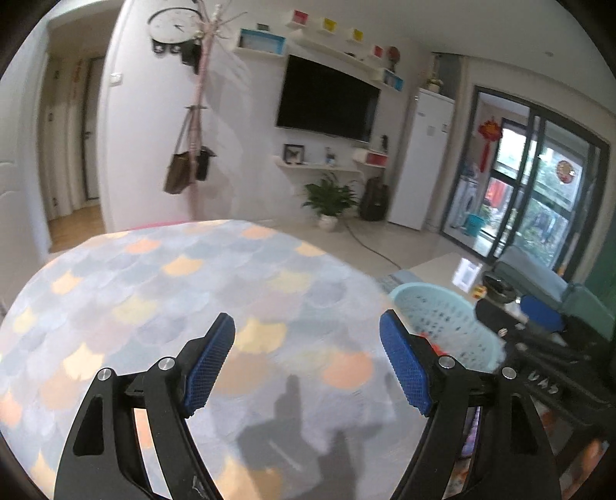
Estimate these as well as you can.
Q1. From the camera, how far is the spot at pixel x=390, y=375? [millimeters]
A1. 197 millimeters

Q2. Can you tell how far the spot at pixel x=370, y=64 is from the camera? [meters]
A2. 1.693 meters

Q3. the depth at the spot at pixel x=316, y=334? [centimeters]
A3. 23.2 centimeters

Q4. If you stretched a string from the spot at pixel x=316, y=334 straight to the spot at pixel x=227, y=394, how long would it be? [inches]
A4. 4.2 inches

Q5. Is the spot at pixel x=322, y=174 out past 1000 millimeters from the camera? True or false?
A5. true

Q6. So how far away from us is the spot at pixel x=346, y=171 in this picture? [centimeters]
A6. 227.5 centimeters

